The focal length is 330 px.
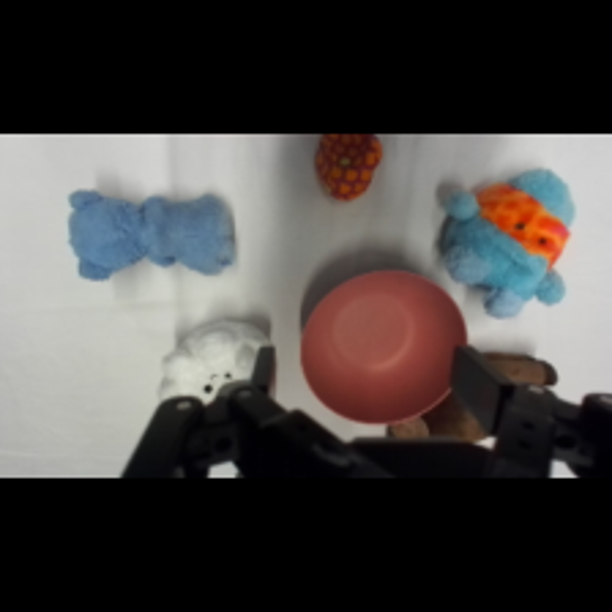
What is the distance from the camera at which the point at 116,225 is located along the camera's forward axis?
310 mm

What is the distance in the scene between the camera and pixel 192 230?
0.32 m

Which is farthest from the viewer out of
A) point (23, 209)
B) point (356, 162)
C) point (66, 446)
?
point (66, 446)

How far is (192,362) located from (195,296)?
8.1 cm

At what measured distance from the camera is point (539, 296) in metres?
0.33

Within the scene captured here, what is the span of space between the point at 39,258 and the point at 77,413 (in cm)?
20.8

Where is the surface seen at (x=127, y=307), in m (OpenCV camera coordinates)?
(-0.216, -0.003, 0.397)

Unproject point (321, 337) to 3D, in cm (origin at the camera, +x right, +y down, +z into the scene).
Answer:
(1.6, 3.2, 38.6)

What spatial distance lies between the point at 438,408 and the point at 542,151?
12.09 inches

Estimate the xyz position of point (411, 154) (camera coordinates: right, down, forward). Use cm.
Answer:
(11.0, -16.5, 35.0)

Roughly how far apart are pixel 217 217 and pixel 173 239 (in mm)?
47

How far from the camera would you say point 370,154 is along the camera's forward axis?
0.990 ft

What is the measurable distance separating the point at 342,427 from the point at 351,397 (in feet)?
0.26

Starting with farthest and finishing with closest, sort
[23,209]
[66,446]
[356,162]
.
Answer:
[66,446]
[23,209]
[356,162]

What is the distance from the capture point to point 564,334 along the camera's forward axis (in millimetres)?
413

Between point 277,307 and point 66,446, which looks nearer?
point 277,307

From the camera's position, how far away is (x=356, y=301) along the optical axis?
0.39 meters

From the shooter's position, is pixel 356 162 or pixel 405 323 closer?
pixel 356 162

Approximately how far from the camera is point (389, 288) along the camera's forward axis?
37.3 centimetres

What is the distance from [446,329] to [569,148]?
0.23 m

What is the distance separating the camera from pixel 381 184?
35.9cm

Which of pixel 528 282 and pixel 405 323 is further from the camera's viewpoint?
pixel 405 323

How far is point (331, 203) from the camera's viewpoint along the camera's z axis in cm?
36.4
